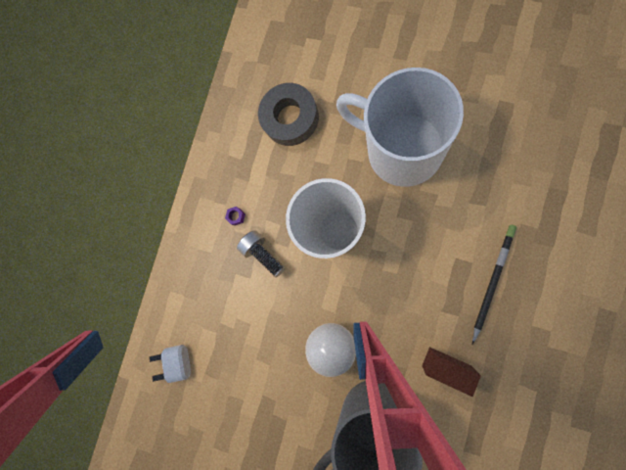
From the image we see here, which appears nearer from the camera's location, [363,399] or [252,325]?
[363,399]

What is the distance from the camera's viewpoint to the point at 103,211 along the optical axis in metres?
1.42

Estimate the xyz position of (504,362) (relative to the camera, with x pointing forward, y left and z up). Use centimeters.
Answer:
(33.9, -19.6, -13.0)

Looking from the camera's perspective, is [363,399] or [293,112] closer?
[363,399]

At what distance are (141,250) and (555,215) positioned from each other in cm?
137.5

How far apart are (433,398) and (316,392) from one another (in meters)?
0.12

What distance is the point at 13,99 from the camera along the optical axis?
1571mm

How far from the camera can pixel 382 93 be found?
0.32 meters

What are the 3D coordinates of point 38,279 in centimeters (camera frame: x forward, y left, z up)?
(144.7, 110.3, -18.1)

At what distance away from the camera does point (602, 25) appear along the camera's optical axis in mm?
352

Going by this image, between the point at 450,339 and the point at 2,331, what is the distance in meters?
1.80

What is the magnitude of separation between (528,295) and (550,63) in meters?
0.25

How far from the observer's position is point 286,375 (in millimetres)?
383

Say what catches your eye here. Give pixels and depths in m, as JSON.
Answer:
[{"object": "nut", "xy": [230, 214], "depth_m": 0.410}, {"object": "ball", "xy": [331, 350], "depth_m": 0.325}, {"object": "pen", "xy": [494, 281], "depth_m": 0.341}, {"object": "bolt", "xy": [255, 249], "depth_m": 0.382}, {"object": "block", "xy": [451, 371], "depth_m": 0.317}, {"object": "cup", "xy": [325, 218], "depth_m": 0.388}]

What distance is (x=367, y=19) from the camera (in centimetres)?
40.7

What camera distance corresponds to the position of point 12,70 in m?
1.59

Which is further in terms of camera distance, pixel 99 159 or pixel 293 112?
pixel 99 159

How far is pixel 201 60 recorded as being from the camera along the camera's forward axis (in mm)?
1402
